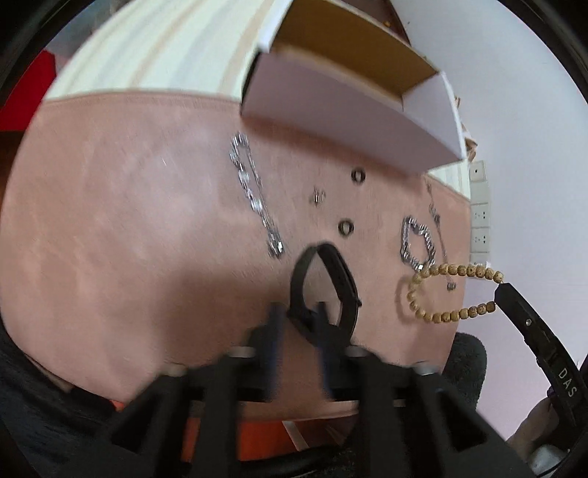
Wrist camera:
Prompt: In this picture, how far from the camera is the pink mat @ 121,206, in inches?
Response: 4.6 in

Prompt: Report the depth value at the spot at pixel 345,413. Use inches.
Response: 7.2 in

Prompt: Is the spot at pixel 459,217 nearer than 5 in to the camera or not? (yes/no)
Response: no

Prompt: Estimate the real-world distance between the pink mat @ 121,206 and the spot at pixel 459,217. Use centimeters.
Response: 37.1 cm

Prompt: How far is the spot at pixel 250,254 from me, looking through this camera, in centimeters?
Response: 15.0 cm

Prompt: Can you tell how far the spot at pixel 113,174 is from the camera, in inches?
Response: 4.4 in

